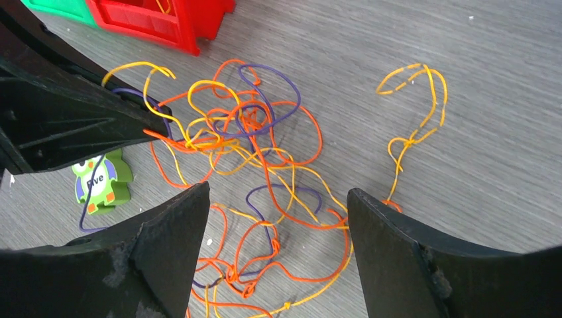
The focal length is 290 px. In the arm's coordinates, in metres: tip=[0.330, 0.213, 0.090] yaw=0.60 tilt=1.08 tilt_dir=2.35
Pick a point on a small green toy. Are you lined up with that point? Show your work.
Small green toy: at (114, 175)
Spot straight below the gripper: (310, 197)
Gap right in the image ≈ -0.179 m
Gap up in the image ≈ 0.021 m
Image right, in the arm's axes = (cos(yaw), sin(yaw)) = (cos(0.60), sin(0.60)) = (0.825, 0.565)
Image up, in the arm's axes = (-sin(yaw), cos(yaw)) = (-0.565, 0.825)
Move = gap right * image right + gap up * image up = -0.179 * (0.825, 0.565) + 0.021 * (-0.565, 0.825) = (-0.160, -0.084) m
Goal = tip + move = (0.330, 0.213) + (-0.160, -0.084) = (0.170, 0.129) m
Distance to move = sqrt((-0.160)^2 + (-0.084)^2) = 0.181 m
Lined up (within 0.02 m)? 0.181 >= 0.02, so no
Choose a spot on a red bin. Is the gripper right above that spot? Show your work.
Red bin: at (190, 19)
Spot straight below the gripper: (310, 197)
Gap right in the image ≈ -0.080 m
Gap up in the image ≈ 0.133 m
Image right, in the arm's axes = (cos(yaw), sin(yaw)) = (cos(0.60), sin(0.60)) = (0.825, 0.565)
Image up, in the arm's axes = (-sin(yaw), cos(yaw)) = (-0.565, 0.825)
Move = gap right * image right + gap up * image up = -0.080 * (0.825, 0.565) + 0.133 * (-0.565, 0.825) = (-0.141, 0.065) m
Goal = tip + move = (0.330, 0.213) + (-0.141, 0.065) = (0.189, 0.278) m
Distance to move = sqrt((-0.141)^2 + 0.065^2) = 0.155 m
Lined up (within 0.02 m)? 0.155 >= 0.02, so no
